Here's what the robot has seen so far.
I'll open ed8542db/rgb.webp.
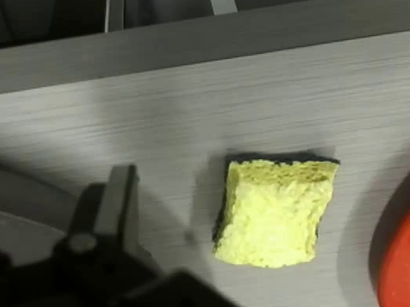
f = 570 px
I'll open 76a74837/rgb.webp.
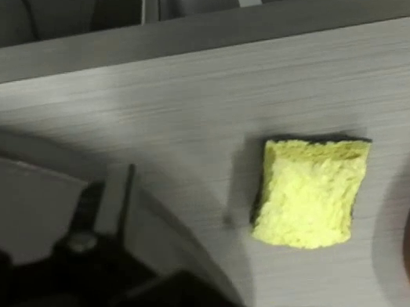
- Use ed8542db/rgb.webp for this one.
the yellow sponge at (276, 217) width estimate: 5.0 cm
